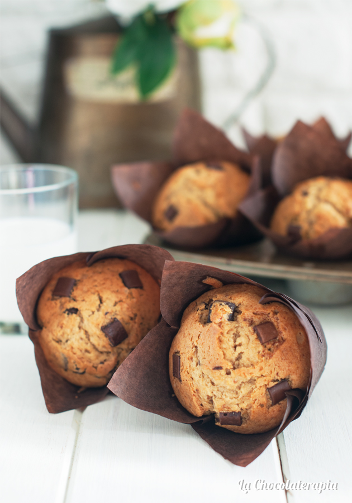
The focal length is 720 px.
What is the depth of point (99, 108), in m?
0.649
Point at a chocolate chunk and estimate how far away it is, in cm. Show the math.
Pixel: (220, 310)
Endpoints: (208, 313), (237, 308)
Apparent size = √((237 − 208)² + (313 − 308)²) = 29 px
Actual size ≈ 1.4 cm
Depth = focal length × actual size / apparent size = 720 × 1.4 / 29 = 34.8 cm
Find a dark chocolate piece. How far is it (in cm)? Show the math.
Pixel: (115, 332)
Endpoints: (110, 322), (119, 342)
Apparent size = √((119 − 110)² + (342 − 322)²) = 22 px
Actual size ≈ 1.1 cm
Depth = focal length × actual size / apparent size = 720 × 1.1 / 22 = 36.0 cm
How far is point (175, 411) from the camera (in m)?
0.339
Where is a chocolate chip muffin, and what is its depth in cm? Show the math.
Pixel: (238, 358)
Endpoints: (226, 285), (251, 432)
Apparent size = √((251 − 226)² + (432 − 285)²) = 149 px
Actual size ≈ 6.7 cm
Depth = focal length × actual size / apparent size = 720 × 6.7 / 149 = 32.4 cm
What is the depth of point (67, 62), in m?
0.643
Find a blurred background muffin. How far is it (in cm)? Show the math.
Pixel: (199, 194)
Endpoints: (152, 216), (248, 175)
Apparent size = √((248 − 152)² + (216 − 175)²) = 104 px
Actual size ≈ 6.8 cm
Depth = focal length × actual size / apparent size = 720 × 6.8 / 104 = 47.1 cm
